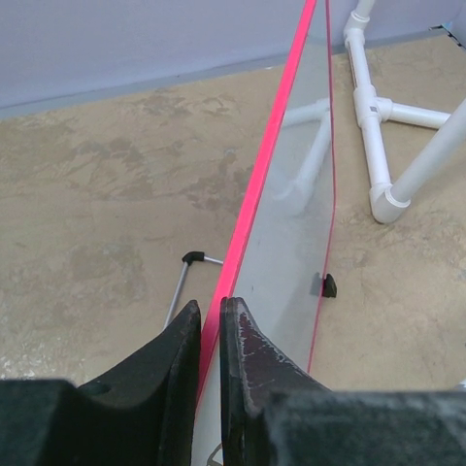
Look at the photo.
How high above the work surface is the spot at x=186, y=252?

0.00 meters.

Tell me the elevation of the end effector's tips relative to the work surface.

0.28 meters.

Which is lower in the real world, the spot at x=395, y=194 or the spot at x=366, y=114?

The spot at x=366, y=114.

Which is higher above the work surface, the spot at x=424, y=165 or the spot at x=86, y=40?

The spot at x=424, y=165.

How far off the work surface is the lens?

0.42 meters.

